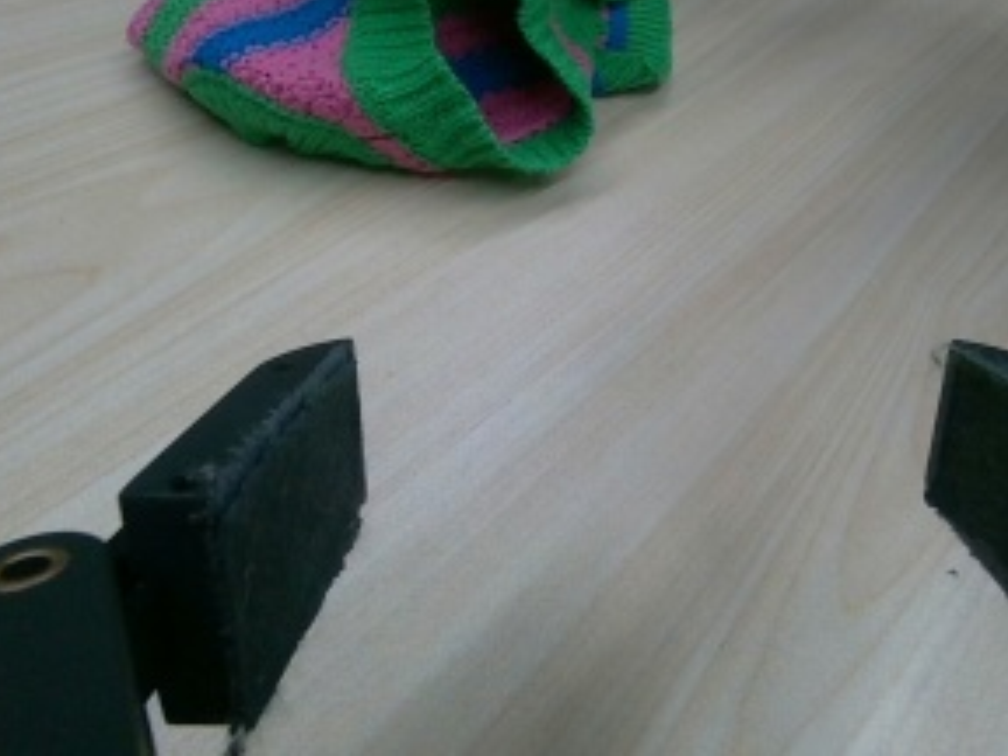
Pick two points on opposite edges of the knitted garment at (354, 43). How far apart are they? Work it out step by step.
Physical span ≈ 16.7 cm
Edges: (134, 43), (666, 43)
Span in pixels = 666 − 134 = 532 px
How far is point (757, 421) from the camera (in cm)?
17.3
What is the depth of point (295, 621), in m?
0.078
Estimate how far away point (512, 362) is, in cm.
17.3
